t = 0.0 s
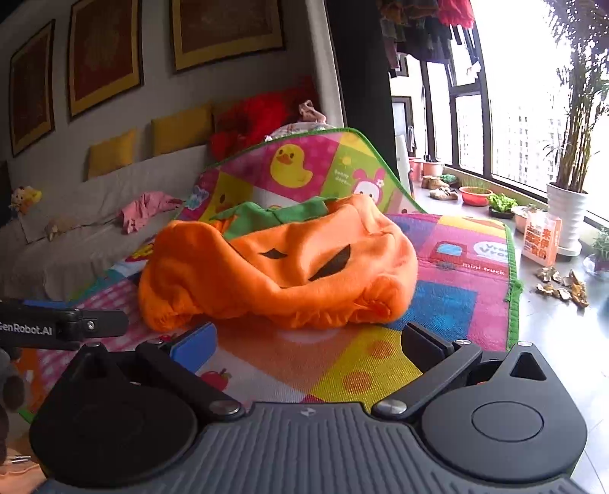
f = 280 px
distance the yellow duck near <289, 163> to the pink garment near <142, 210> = 732 mm
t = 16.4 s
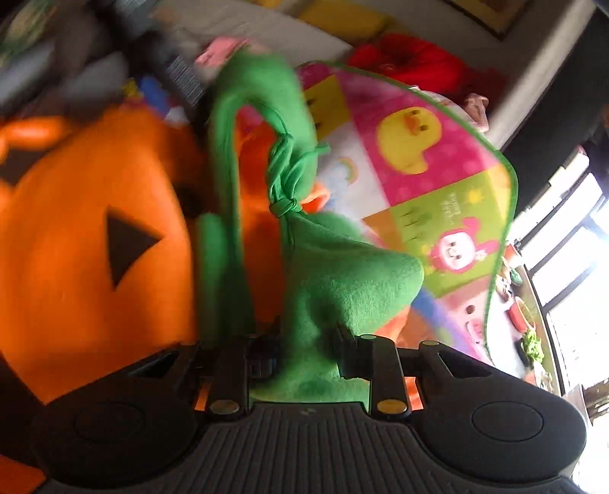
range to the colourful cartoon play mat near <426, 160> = 438 mm
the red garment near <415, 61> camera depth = 741 mm
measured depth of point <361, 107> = 484 mm
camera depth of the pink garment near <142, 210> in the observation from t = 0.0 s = 1054 mm
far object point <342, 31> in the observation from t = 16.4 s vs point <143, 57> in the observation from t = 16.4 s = point <342, 31> in the observation from t = 16.4 s
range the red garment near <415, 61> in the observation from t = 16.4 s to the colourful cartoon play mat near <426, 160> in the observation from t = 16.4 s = 604 mm
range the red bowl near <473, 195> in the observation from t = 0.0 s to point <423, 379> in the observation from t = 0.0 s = 2571 mm
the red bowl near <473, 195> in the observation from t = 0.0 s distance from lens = 2140 mm
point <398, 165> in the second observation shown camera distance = 459 mm
